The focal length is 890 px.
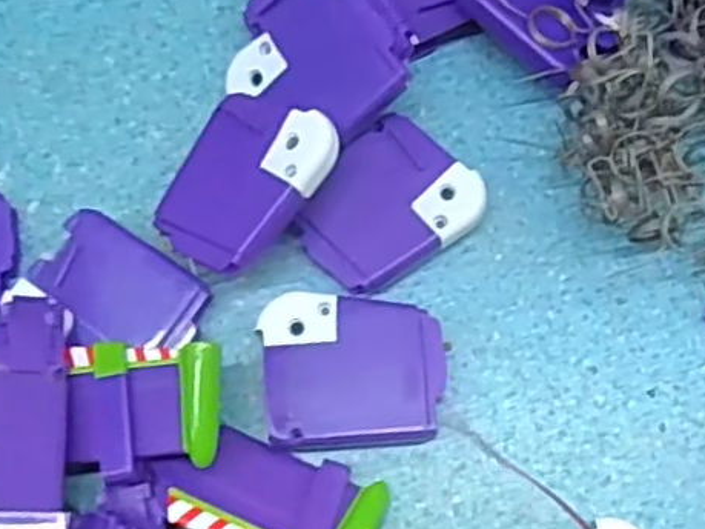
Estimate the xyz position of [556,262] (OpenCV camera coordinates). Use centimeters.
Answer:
(7.4, -0.1, 32.0)

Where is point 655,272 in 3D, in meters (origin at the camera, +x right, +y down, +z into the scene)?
(0.109, 0.003, 0.316)

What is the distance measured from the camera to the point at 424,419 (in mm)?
295

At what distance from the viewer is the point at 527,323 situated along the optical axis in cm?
31.3

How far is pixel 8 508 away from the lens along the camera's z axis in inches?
10.54

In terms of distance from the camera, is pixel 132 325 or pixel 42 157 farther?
pixel 42 157

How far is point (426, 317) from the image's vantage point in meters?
0.31

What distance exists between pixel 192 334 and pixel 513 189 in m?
0.13

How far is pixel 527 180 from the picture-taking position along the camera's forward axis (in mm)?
329

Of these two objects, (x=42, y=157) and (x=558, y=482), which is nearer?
(x=558, y=482)

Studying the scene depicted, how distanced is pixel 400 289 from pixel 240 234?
61 millimetres

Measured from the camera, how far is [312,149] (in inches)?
11.79

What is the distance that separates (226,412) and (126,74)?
0.14 m

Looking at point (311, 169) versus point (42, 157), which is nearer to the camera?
point (311, 169)

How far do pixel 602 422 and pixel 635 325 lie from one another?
37 mm

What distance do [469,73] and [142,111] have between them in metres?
0.13

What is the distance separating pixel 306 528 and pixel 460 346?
0.08 meters

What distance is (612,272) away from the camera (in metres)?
0.32

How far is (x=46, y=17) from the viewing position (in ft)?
1.18

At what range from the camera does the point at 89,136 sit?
13.46 inches

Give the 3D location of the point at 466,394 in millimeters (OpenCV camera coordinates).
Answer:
(40, 45, 307)
